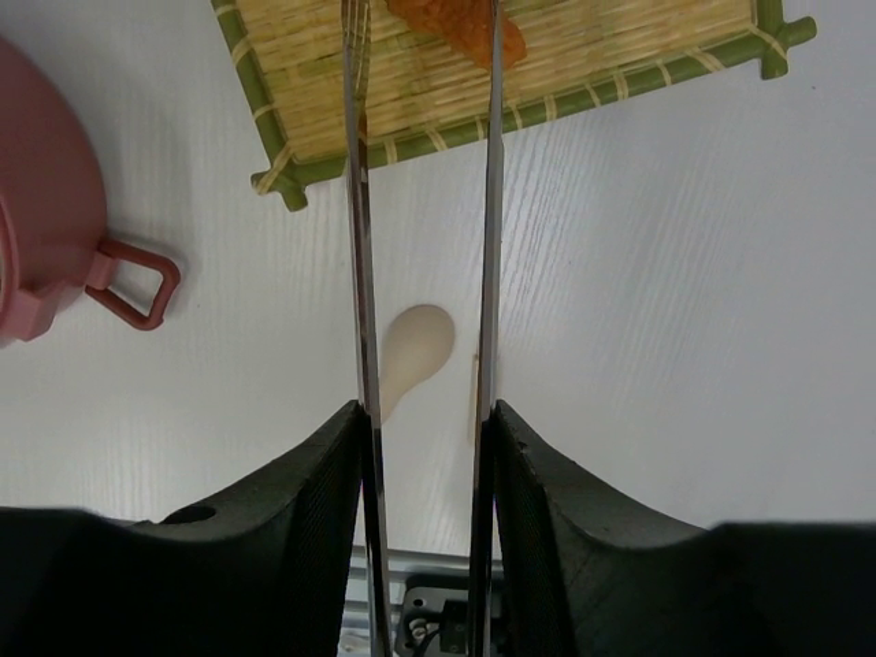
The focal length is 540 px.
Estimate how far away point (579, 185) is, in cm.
24.9
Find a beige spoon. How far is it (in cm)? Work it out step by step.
Pixel: (418, 341)
Edges: (385, 335), (426, 378)
Size in pixels = √((426 - 385)² + (378 - 335)²) = 59 px
Real size ≈ 3.2 cm
Depth = focal length × real size / size in pixels = 540 × 3.2 / 59 = 29.3 cm
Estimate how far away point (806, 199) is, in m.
0.26
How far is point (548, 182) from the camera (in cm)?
24.7
